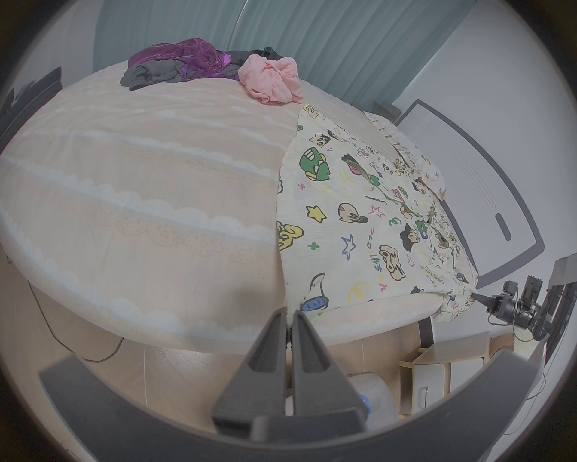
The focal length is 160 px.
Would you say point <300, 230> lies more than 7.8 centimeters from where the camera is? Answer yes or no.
yes

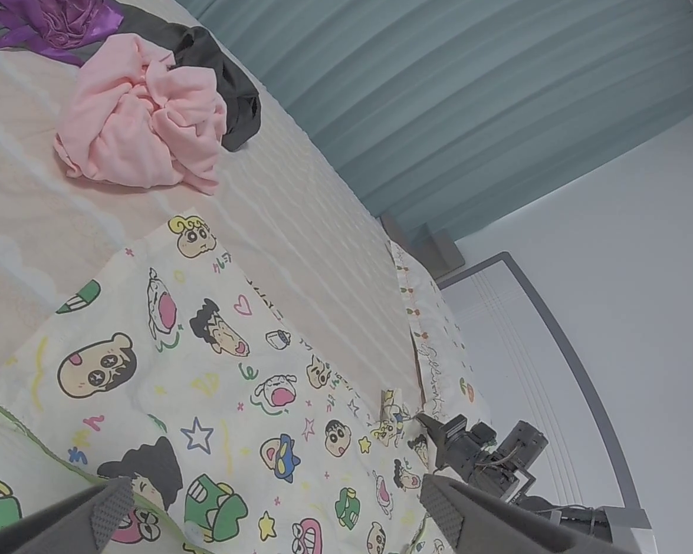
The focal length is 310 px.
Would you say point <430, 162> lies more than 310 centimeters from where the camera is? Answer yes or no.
no

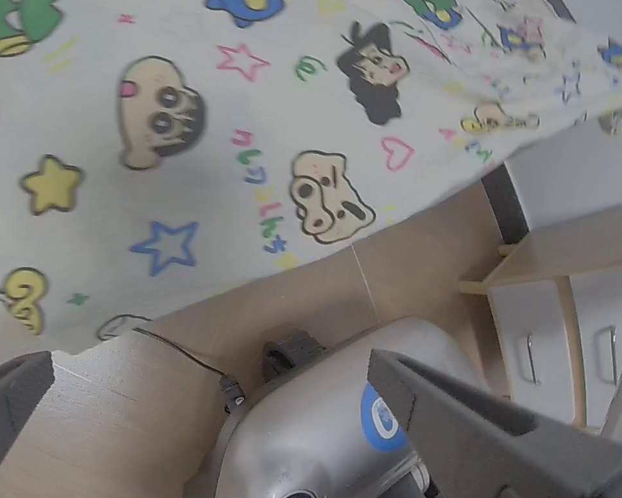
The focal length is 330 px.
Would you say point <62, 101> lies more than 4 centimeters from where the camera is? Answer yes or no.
yes

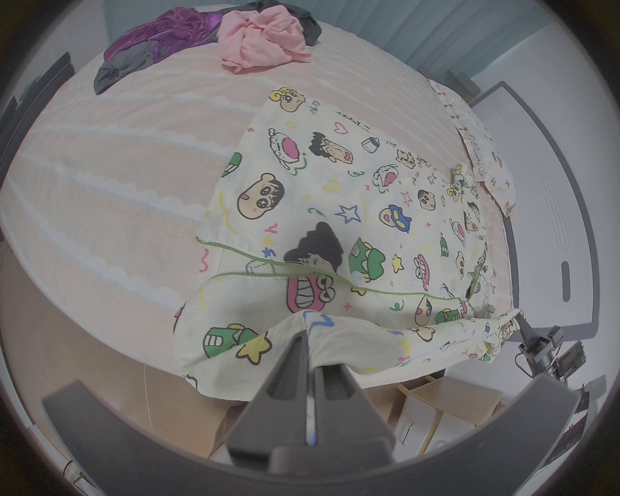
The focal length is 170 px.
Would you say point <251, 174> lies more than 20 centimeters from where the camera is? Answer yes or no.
no

